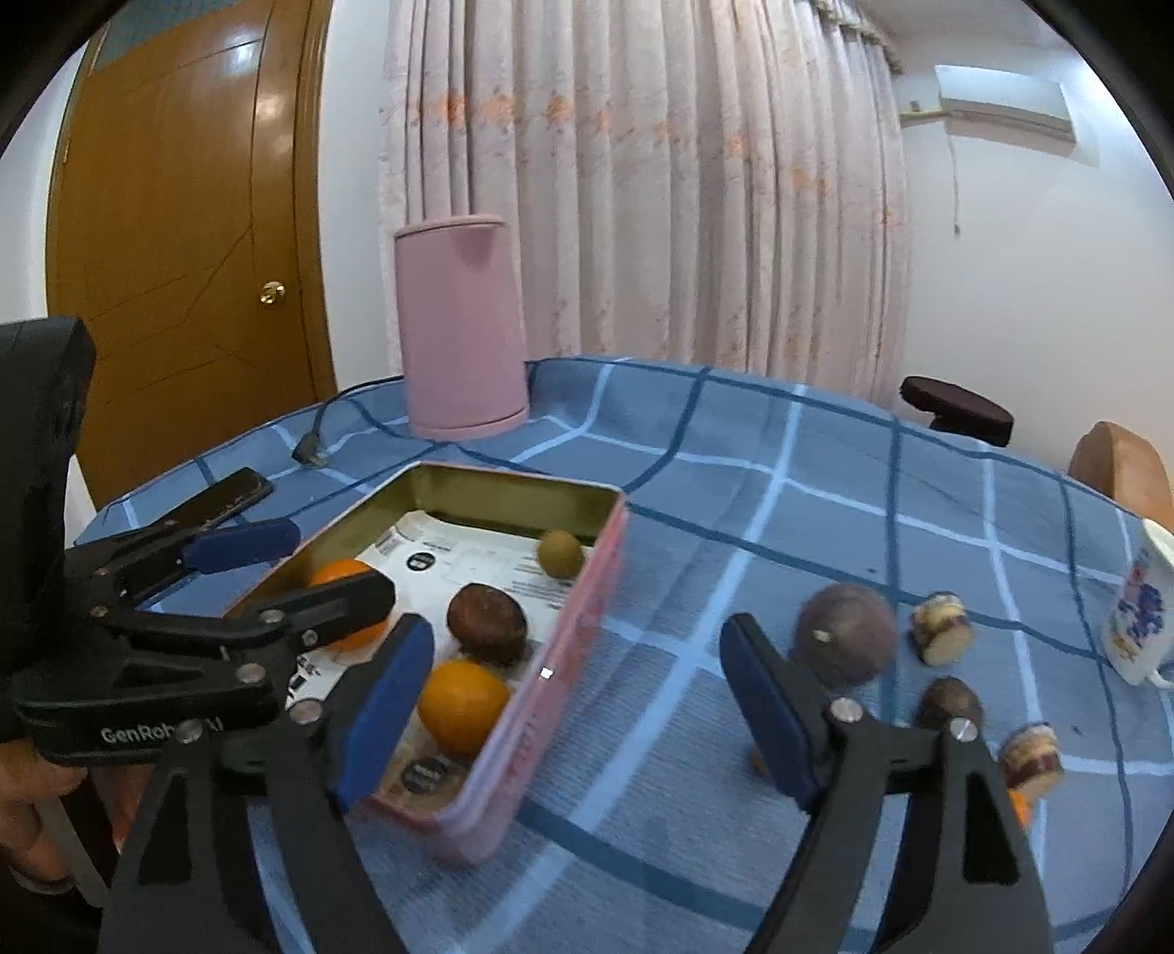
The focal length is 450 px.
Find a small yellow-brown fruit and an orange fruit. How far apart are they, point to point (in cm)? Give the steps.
Small yellow-brown fruit: at (560, 555), depth ≈ 24.1 cm
Orange fruit: at (462, 700), depth ≈ 14.6 cm
Difference across the image ≈ 5.3 cm
Depth difference = 24.1 − 14.6 = 9.5 cm
Straight-line distance = √(difference across the image² + depth difference²) = √(5.3² + 9.5²) = 10.9 cm
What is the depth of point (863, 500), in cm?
31.4
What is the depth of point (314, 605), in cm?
11.3
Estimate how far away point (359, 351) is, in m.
0.987
